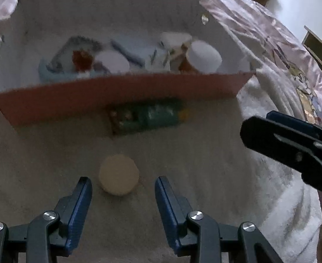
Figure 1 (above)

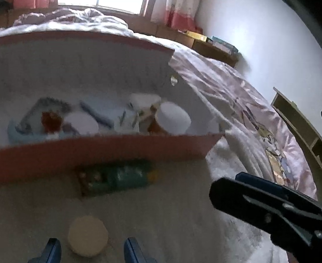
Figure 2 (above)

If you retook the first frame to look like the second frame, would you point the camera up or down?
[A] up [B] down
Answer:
A
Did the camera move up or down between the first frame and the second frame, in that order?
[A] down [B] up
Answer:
B
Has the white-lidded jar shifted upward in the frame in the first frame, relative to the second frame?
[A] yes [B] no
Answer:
A
